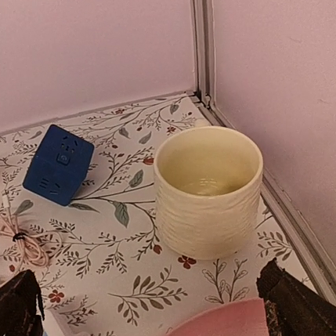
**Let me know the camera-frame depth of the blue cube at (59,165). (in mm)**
263 mm

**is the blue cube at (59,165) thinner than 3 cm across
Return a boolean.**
false

